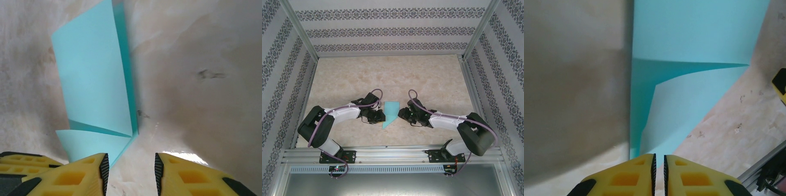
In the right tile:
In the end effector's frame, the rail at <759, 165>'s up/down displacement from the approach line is 16.1 cm down.
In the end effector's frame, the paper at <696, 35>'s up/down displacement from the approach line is 6.3 cm up.
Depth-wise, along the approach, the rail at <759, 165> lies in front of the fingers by 14.8 cm.
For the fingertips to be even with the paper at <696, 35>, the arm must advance 4.1 cm.
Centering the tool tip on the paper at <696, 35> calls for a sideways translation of 2.2 cm right.
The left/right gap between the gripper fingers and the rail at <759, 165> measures 17.5 cm right.
